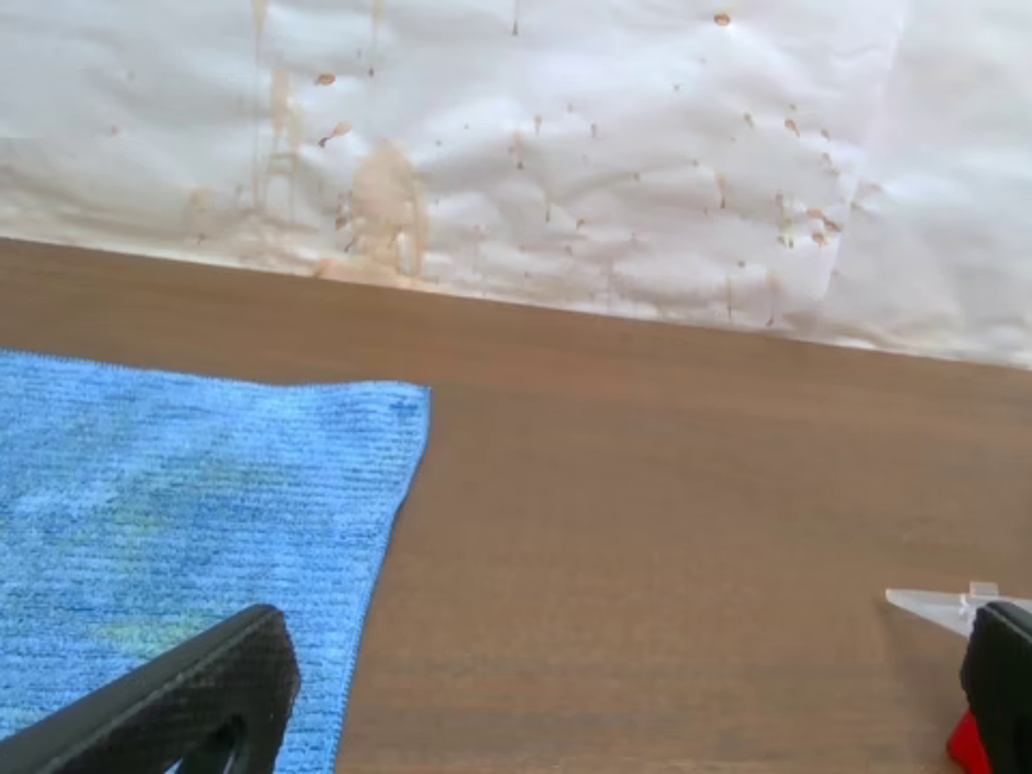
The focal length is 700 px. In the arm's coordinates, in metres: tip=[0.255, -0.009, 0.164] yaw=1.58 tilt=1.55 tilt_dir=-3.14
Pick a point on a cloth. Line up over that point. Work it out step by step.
Cloth: pixel (136, 540)
Going straight down, the gripper lands: below the image
Gap right in the image ≈ -0.198 m
Gap up in the image ≈ 0.161 m
Image right, in the arm's axes = (cos(yaw), sin(yaw)) = (cos(1.58), sin(1.58)) = (-0.009, 1.000)
Image up, in the arm's axes = (-sin(yaw), cos(yaw)) = (-1.000, -0.009)
Move = gap right · image right + gap up · image up = -0.198 · (-0.009, 1.000) + 0.161 · (-1.000, -0.009) = (-0.159, -0.199) m
Target = tip + move = (0.255, -0.009) + (-0.159, -0.199) = (0.096, -0.208) m
Length of the move = √((-0.159)² + (-0.199)²) = 0.255 m
Lined up before the move (within 0.02 m)? 0.255 ≥ 0.02, so no
